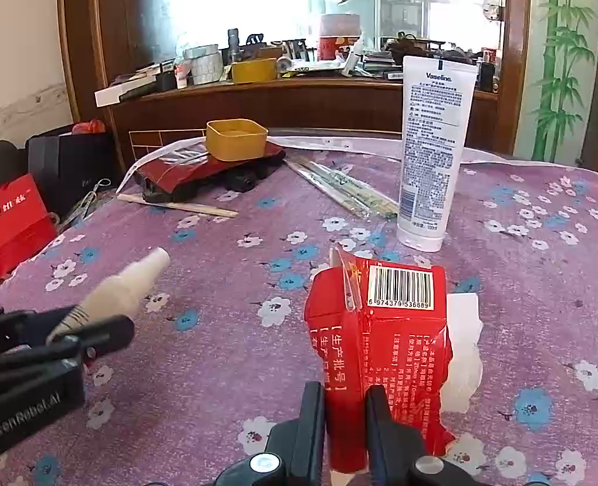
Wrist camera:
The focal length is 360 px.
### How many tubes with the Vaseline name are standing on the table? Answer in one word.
One

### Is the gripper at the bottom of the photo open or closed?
The gripper is closed around part of the red package.

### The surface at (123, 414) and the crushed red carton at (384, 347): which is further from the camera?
The surface at (123, 414)

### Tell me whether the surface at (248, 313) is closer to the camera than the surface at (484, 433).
Nope

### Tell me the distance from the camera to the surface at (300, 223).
347 millimeters

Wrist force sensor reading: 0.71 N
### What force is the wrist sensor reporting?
0.71 N

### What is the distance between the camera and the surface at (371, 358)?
116 millimeters

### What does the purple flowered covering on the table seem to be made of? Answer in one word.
Fabric

